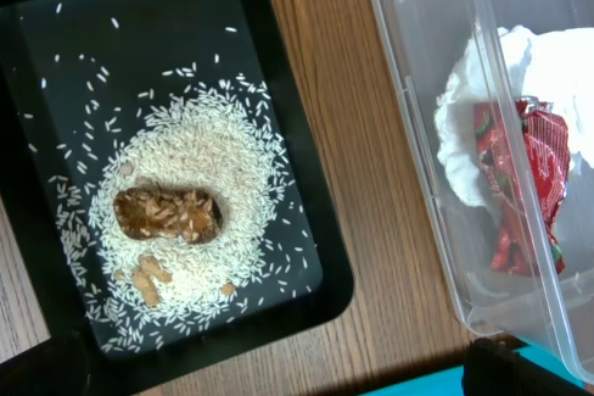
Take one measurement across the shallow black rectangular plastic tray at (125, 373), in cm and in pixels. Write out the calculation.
Physical size ≈ 19.0 cm
Edge pixels: (4, 204), (300, 99)
Apparent size = √((300 - 4)² + (204 - 99)²) = 314 px
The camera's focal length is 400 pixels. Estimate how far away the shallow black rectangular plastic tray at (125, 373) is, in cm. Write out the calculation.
Depth = focal length × physical size / apparent size = 400 × 19.0 / 314 = 24.2 cm
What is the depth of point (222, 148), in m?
0.280
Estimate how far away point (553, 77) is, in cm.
29.4
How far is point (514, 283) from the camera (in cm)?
26.7
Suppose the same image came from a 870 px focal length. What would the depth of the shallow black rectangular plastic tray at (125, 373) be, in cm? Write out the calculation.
Depth = focal length × physical size / apparent size = 870 × 19.0 / 314 = 52.6 cm
